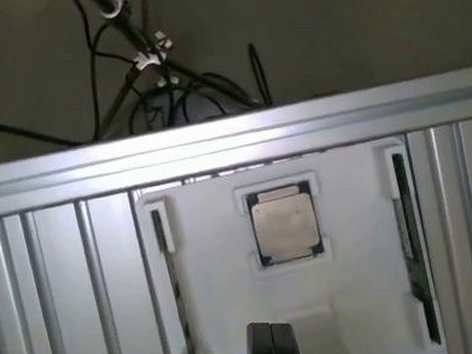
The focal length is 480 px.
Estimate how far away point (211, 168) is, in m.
0.342
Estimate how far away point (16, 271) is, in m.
0.340
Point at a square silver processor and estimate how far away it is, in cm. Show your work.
Pixel: (283, 215)
Edges: (278, 190), (293, 260)
Apparent size = √((293 − 278)² + (260 − 190)²) = 72 px
True size ≈ 4.9 cm
Depth = focal length × true size / apparent size = 480 × 4.9 / 72 = 32.7 cm
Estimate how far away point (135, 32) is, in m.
0.641
